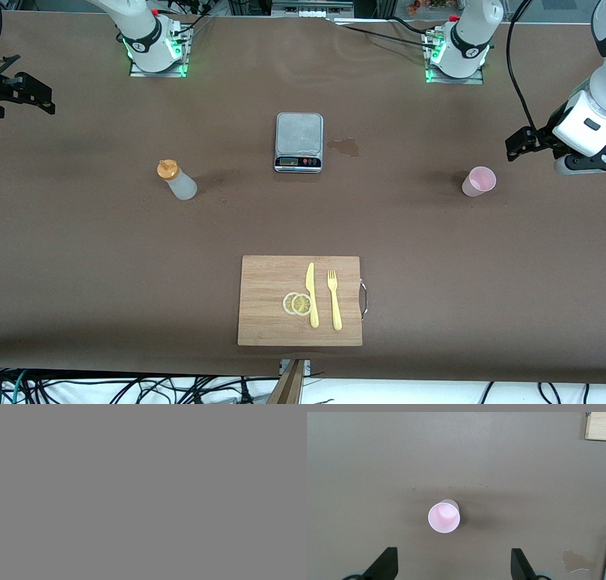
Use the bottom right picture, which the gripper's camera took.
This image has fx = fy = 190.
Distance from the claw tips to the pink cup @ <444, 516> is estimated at 38 centimetres.
